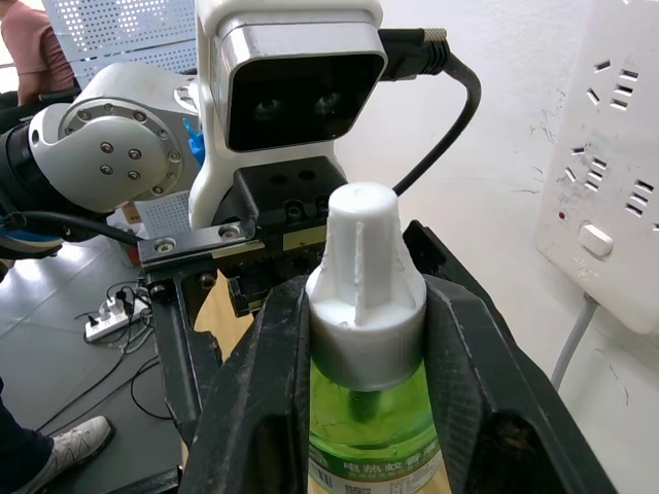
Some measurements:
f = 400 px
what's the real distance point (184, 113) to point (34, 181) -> 84 millimetres
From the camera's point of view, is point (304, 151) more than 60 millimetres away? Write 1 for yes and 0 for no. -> 1
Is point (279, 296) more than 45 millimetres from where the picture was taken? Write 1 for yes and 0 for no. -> 1
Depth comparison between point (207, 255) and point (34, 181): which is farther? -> Point (34, 181)
